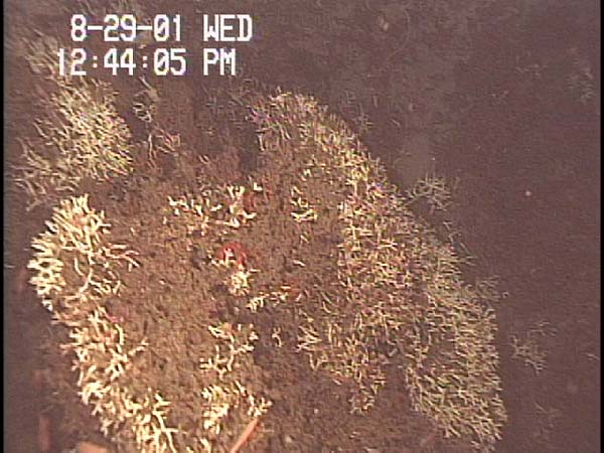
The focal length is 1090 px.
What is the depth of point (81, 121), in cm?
240.2
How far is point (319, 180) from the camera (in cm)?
242.5
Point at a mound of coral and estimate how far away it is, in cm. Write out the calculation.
Location: (250, 263)
Edge pixels: (32, 279), (487, 303)
Apparent span = √((487 − 32)² + (303 − 279)²) = 456 px
Physical span ≈ 100.0 cm
Depth = focal length × physical span / apparent span = 1090 × 100.0 / 456 = 239.0 cm
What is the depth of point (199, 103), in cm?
242.0
